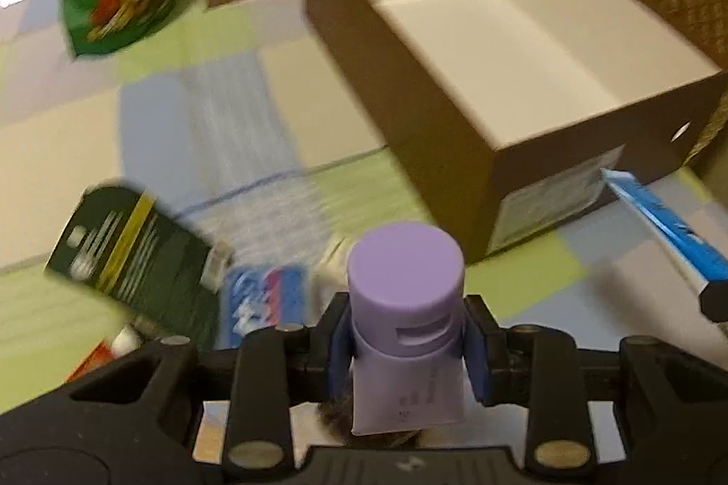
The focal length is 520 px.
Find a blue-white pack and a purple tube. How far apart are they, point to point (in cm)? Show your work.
Blue-white pack: pixel (267, 300), depth ≈ 28.4 cm
Purple tube: pixel (405, 328), depth ≈ 11.8 cm
Gap in the image plane ≈ 8.7 cm
Depth gap = 28.4 − 11.8 = 16.6 cm
Total distance = √(gap in the image plane² + depth gap²) = √(8.7² + 16.6²) = 18.7 cm
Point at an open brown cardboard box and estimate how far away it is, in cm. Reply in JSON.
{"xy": [526, 26], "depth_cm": 54.9}
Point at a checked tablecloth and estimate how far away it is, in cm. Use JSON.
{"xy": [36, 124], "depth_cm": 38.9}
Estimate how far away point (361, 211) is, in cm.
36.9
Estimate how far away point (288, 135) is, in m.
0.41
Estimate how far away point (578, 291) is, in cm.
33.8
